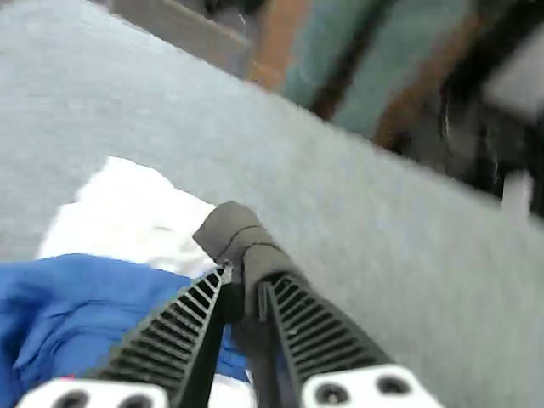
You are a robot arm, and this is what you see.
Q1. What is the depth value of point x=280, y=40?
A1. 113.1 centimeters

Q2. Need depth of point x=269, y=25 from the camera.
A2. 111.1 centimeters

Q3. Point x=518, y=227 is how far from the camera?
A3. 40.5 centimeters

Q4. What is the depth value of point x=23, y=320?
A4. 24.8 centimeters

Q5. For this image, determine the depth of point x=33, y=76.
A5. 40.7 centimeters

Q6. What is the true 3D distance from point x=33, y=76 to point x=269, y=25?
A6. 83.7 centimeters

